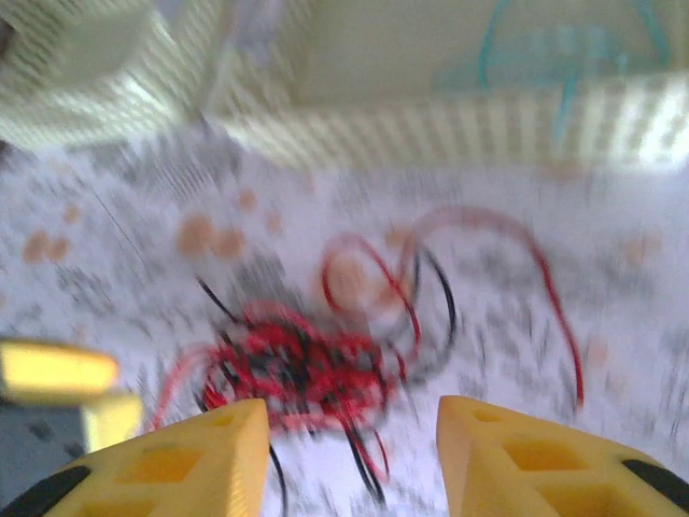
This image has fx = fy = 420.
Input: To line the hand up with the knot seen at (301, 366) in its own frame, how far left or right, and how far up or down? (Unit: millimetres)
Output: left by 30 and down by 107
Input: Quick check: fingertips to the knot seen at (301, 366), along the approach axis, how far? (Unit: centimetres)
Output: 14.8
